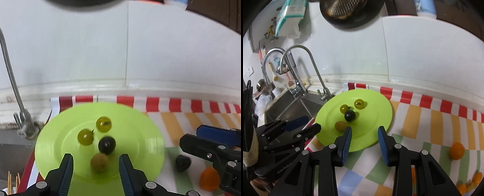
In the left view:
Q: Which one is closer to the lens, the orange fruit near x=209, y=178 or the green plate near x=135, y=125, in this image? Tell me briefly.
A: The orange fruit is closer.
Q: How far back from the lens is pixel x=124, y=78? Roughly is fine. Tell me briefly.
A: 347 mm or so.
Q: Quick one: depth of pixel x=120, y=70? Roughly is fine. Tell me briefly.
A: Looks like 336 mm.
